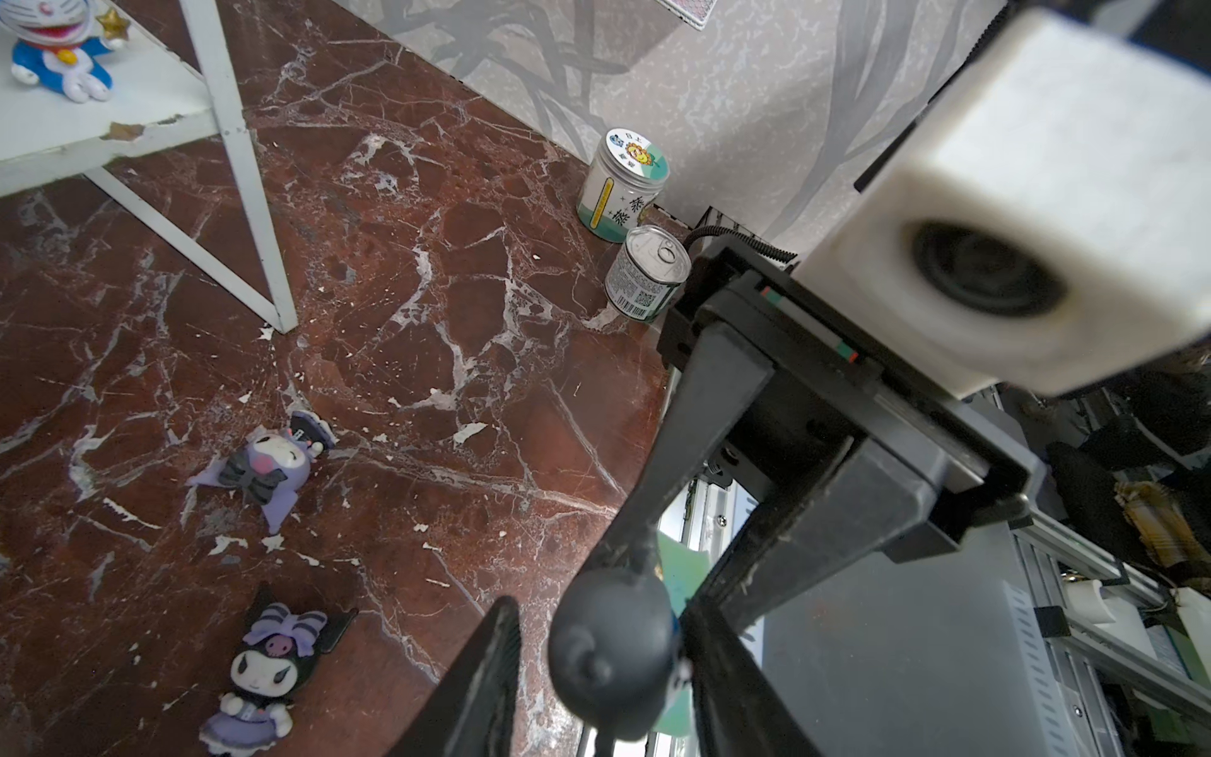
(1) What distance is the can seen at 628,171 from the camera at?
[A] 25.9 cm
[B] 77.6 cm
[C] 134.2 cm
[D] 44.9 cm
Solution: [D] 44.9 cm
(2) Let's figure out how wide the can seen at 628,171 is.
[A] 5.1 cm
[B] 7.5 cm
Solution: [B] 7.5 cm
